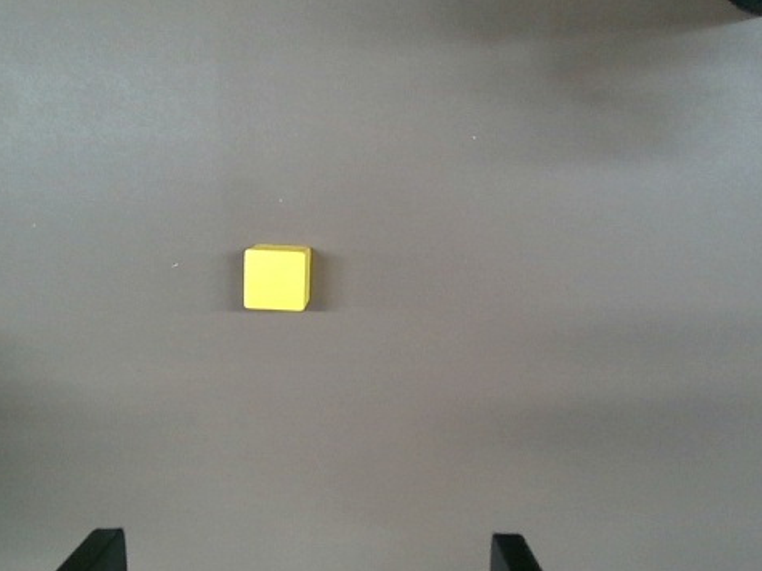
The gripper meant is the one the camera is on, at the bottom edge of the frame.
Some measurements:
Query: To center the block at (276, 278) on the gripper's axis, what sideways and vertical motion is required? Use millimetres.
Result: left by 51mm, then up by 56mm
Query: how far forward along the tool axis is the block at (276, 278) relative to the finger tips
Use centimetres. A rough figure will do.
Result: around 36cm
